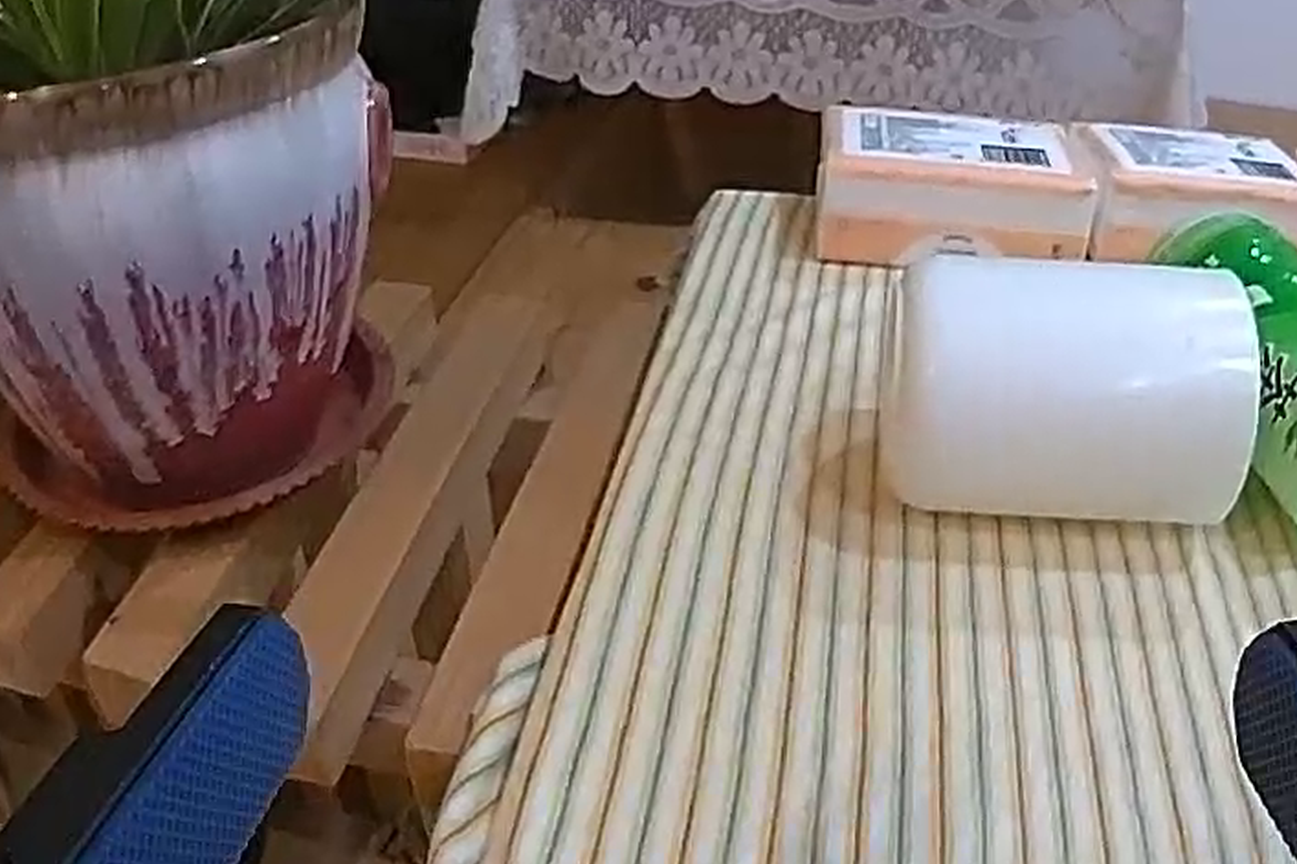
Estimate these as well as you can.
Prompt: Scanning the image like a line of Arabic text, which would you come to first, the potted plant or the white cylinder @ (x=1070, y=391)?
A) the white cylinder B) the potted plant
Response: A

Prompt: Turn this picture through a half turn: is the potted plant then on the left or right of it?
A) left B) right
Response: B

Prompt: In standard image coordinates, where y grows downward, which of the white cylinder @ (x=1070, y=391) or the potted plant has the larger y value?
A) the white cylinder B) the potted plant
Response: A

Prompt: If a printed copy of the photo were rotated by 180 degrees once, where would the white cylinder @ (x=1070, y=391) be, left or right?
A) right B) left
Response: B

